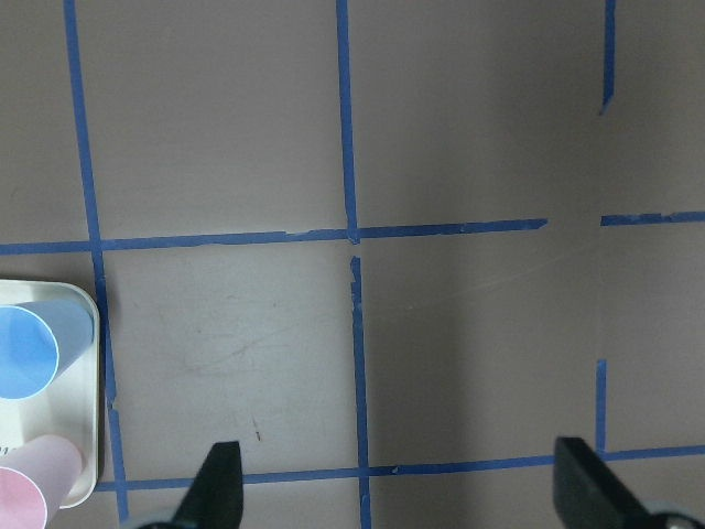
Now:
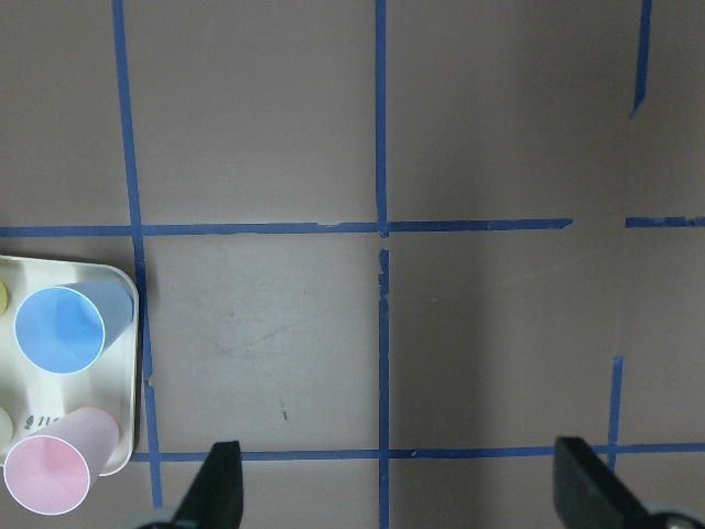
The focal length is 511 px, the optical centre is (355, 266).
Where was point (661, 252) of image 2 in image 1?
[639, 251]
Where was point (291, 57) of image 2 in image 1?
[252, 62]
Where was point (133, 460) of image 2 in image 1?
[98, 489]
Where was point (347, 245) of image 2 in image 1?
[317, 253]
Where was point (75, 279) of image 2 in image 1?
[30, 298]
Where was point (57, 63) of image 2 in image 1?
[8, 74]
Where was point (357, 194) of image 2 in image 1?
[325, 201]
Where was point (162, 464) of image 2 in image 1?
[129, 493]
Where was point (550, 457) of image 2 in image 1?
[534, 468]
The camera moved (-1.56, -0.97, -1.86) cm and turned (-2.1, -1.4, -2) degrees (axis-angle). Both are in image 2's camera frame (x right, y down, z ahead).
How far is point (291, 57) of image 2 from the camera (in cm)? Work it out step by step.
Same point in image 1: (252, 62)
Lens distortion: small
Without the rotation = (252, 62) rotated by (2.1, 1.4, 2) degrees = (271, 38)
Parallax in x = 271 - 291 = -20 px
Pixels from centre = 271 - 355 = -84 px
Depth = (focal length * move right - pixels from centre * move ahead) / parallax = (511 * (-1.56) - (-84) * (-1.86)) / (-20) = (-797.16 - 156.24) / (-20) = -953.4 / (-20) = 47.7 cm
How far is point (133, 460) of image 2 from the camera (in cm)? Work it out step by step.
Same point in image 1: (98, 489)
Lens distortion: small
Without the rotation = (98, 489) rotated by (2.1, 1.4, 2) degrees = (110, 456)
Parallax in x = 110 - 133 = -23 px
Pixels from centre = 110 - 355 = -245 px
Depth = (focal length * move right - pixels from centre * move ahead) / parallax = (511 * (-1.56) - (-245) * (-1.86)) / (-23) = (-797.16 - 455.7) / (-23) = -1252.86 / (-23) = 54.5 cm
